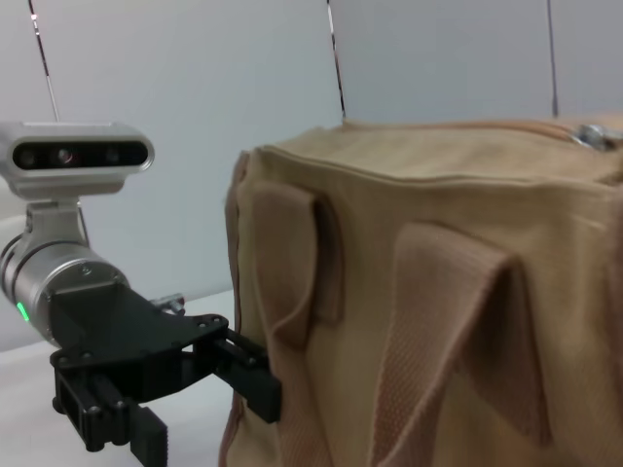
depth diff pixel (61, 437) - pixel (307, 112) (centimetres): -40.4
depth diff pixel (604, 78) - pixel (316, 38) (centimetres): -35.2
